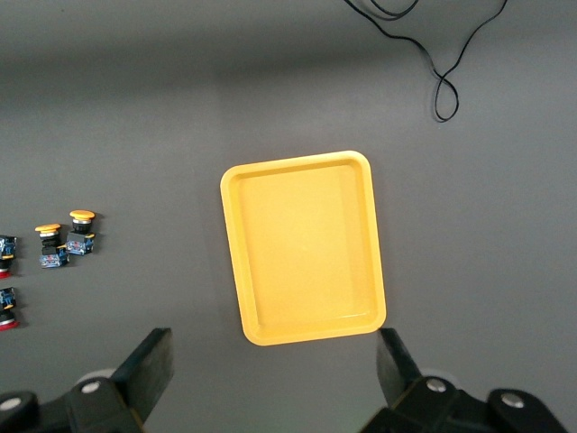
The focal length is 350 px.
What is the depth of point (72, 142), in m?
0.65
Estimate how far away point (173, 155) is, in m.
0.64
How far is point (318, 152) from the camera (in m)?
0.64
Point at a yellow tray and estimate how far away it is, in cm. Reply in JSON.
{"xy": [299, 214], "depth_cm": 64.5}
